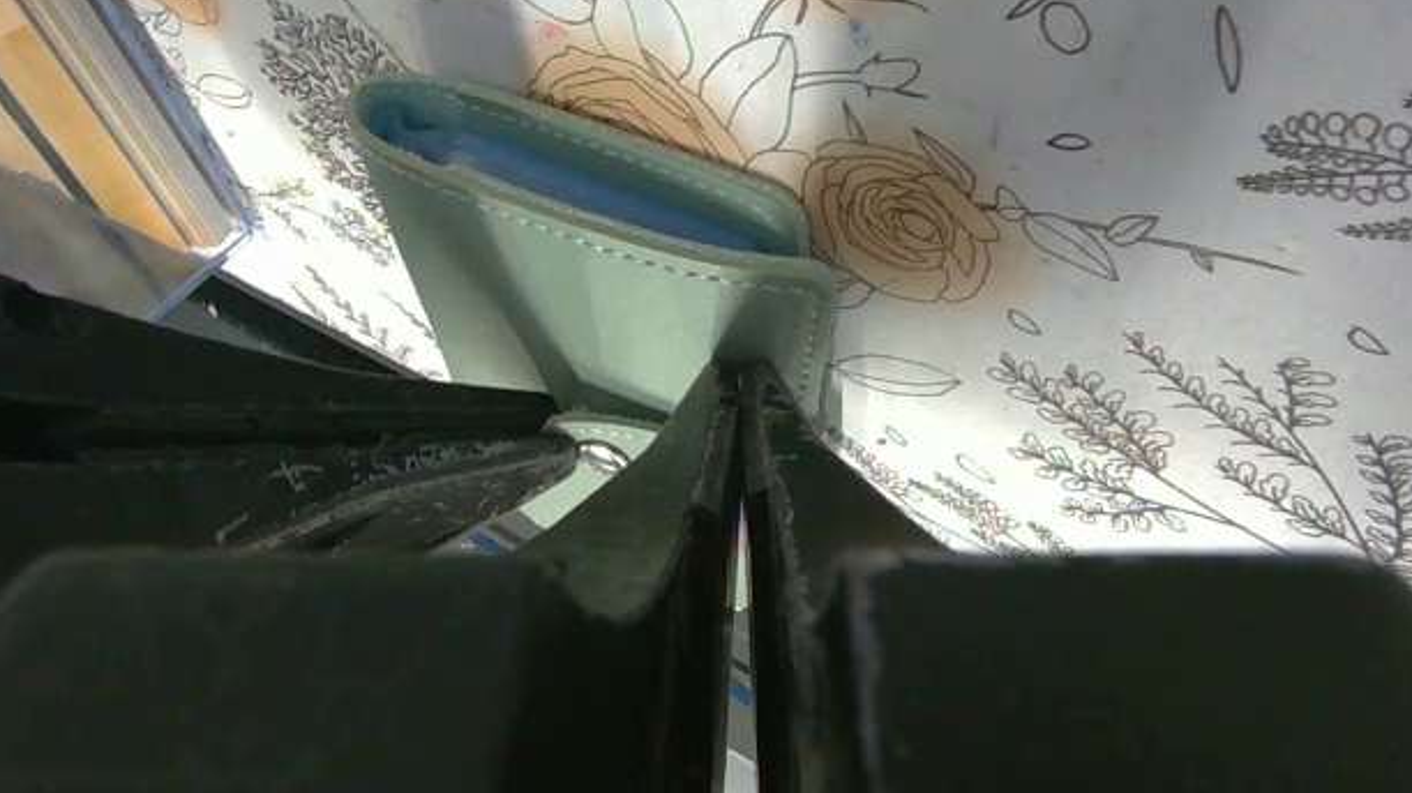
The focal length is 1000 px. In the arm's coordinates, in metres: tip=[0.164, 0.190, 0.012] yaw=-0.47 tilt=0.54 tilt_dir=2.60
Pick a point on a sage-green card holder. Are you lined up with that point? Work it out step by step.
Sage-green card holder: pixel (584, 303)
Spot straight below the gripper: (778, 329)
Gap right in the image: about -0.024 m
Gap up in the image: about 0.009 m
Image right, in the arm's axes = (cos(yaw), sin(yaw)) = (cos(-0.47), sin(-0.47)) = (0.892, -0.453)
Image up, in the arm's axes = (-sin(yaw), cos(yaw)) = (0.453, 0.892)
Move = gap right * image right + gap up * image up = -0.024 * (0.892, -0.453) + 0.009 * (0.453, 0.892) = (-0.017, 0.019) m
Goal = tip + move = (0.164, 0.190) + (-0.017, 0.019) = (0.147, 0.209) m
Length of the move = sqrt((-0.017)^2 + 0.019^2) = 0.025 m
Lined up (within 0.02 m)? 0.025 >= 0.02, so no
